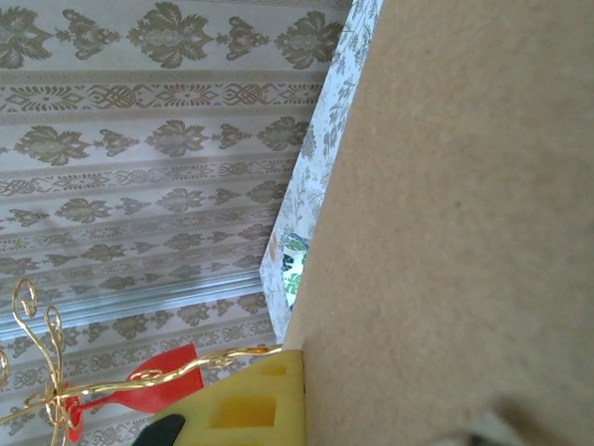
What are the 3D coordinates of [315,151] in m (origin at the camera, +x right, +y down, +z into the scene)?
(0.023, -0.087, 0.475)

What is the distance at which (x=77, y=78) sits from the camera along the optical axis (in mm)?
364

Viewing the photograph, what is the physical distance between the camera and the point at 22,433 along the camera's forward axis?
713 mm

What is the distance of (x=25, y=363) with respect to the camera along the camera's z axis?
765 millimetres

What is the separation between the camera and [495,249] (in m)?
0.042

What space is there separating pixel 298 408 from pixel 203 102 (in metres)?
0.415

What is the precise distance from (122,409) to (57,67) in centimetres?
66.8

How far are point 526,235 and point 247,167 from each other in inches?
21.17

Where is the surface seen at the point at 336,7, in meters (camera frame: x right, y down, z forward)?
(0.038, -0.206, 0.367)

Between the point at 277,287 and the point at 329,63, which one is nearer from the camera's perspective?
the point at 329,63

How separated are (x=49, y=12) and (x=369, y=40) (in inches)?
10.30

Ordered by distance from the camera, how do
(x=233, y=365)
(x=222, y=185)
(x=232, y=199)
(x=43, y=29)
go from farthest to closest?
(x=233, y=365) > (x=232, y=199) > (x=222, y=185) > (x=43, y=29)

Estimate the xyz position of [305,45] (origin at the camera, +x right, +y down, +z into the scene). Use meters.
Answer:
(0.009, -0.183, 0.398)

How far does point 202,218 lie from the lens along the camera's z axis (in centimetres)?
65.8

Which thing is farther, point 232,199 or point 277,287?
point 277,287

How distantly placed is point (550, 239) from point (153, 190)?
22.23 inches

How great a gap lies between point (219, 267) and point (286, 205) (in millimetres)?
309

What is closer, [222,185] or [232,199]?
[222,185]

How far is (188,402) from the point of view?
6.7 cm

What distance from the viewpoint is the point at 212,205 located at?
0.628m

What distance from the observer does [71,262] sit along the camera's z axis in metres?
0.670

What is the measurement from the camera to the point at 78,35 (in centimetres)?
32.9

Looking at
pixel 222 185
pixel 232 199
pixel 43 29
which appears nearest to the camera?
pixel 43 29
